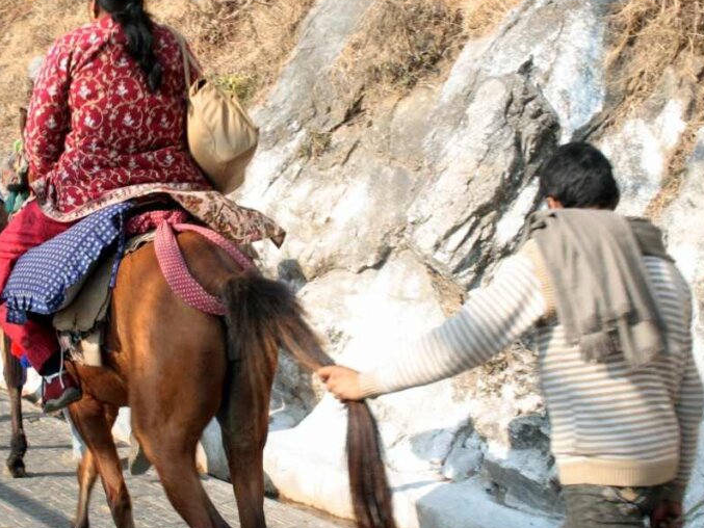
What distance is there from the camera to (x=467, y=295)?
696 cm

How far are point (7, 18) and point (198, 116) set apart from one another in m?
12.9

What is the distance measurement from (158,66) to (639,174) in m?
2.97

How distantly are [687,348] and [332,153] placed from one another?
5.28m

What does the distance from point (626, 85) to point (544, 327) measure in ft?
13.3

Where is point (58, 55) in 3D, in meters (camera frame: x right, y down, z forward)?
(-1.29, -0.92, 4.99)

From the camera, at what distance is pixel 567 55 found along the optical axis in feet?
24.3

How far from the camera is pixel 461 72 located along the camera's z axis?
802cm

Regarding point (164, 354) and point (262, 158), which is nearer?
point (164, 354)

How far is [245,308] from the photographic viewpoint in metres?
4.42

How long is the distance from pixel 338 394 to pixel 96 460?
2240mm

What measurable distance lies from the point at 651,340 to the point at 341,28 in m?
6.58

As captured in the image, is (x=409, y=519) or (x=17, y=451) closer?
(x=409, y=519)

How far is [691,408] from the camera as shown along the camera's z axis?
354cm

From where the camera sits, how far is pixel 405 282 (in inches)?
295

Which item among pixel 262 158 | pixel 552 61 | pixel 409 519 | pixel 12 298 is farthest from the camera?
pixel 262 158

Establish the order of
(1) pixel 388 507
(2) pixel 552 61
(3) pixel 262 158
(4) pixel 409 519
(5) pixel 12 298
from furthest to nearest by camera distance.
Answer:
(3) pixel 262 158, (2) pixel 552 61, (4) pixel 409 519, (5) pixel 12 298, (1) pixel 388 507

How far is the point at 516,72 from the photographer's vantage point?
24.4 ft

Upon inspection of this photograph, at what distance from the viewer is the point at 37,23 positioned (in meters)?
15.8

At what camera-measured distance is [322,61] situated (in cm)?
929

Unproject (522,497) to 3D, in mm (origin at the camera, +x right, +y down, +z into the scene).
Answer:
(861, 1182, 5900)

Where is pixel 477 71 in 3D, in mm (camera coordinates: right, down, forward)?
(842, -1295, 7780)

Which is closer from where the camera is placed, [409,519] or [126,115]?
[126,115]
